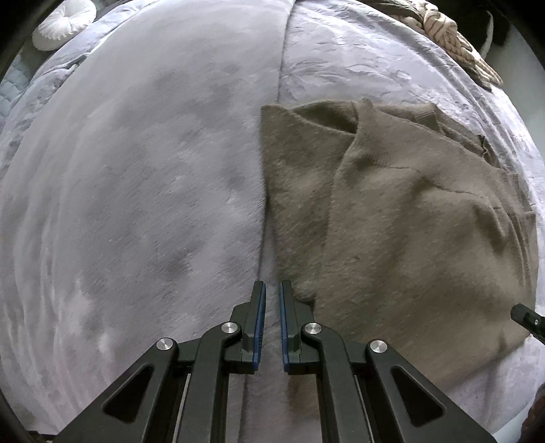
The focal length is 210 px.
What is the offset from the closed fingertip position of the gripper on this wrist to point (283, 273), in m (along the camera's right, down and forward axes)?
(0.006, -0.008, 0.001)

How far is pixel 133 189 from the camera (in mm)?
124

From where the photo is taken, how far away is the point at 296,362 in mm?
62

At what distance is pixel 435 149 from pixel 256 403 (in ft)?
0.909

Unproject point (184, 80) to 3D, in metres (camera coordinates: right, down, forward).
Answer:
(-0.083, -0.139, 0.144)

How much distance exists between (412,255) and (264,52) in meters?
0.246

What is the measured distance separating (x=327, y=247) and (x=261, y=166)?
75 mm

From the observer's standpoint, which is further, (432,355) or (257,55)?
(257,55)

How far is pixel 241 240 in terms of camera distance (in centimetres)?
13.5

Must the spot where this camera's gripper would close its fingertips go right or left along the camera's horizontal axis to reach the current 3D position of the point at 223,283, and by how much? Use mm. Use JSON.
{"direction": "left", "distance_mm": 31}

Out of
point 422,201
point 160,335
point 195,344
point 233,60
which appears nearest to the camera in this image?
point 195,344

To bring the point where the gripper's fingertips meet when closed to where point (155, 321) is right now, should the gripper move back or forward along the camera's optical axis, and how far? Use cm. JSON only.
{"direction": "back", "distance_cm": 2.2}

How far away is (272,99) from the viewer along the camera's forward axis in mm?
166

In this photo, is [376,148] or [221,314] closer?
[221,314]

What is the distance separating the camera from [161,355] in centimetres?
5.7

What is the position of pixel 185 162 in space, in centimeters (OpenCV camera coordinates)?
(-6.3, -4.9, 13.6)

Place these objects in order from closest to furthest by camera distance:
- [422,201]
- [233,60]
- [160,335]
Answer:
1. [160,335]
2. [422,201]
3. [233,60]

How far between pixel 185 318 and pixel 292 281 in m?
0.071

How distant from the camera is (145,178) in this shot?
127mm

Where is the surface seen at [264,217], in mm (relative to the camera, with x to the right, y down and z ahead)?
(-7, -9, 140)

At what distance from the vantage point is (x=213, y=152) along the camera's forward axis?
143mm

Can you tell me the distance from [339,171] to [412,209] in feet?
0.212

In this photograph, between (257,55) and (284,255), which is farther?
(257,55)

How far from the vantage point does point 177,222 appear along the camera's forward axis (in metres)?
0.127

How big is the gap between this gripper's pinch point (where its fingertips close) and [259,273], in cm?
1.2

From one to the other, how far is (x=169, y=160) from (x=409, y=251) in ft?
0.612

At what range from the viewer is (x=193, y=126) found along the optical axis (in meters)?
0.142
